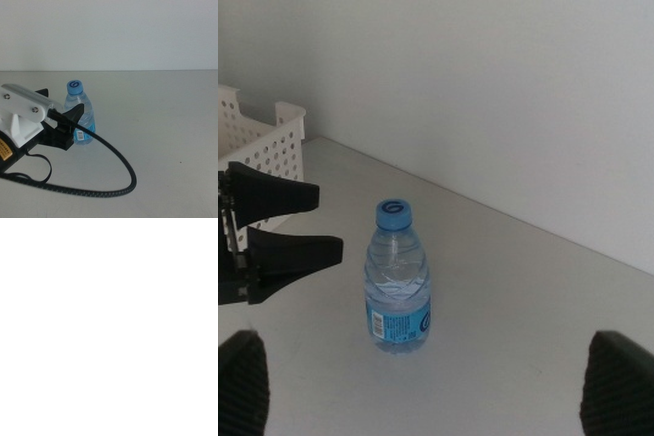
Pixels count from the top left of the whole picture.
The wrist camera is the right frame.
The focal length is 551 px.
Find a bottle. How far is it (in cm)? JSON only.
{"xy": [399, 283], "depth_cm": 49.9}
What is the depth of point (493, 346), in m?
0.581
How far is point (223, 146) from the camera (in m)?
0.808
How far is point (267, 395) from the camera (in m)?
0.121
